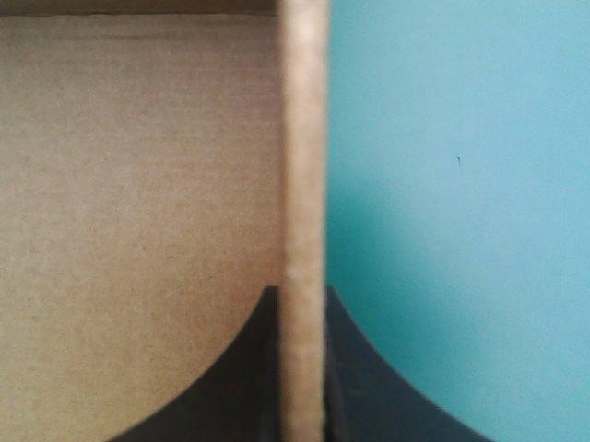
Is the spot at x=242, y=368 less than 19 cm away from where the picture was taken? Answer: Yes.
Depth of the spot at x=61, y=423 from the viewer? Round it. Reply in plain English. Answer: Approximately 17 cm.
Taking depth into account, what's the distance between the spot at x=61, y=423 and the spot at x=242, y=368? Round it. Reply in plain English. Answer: Around 14 cm.
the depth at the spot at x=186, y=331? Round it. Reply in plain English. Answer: I'd estimate 17 cm.
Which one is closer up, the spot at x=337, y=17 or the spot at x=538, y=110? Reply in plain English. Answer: Pretty sure it's the spot at x=538, y=110.
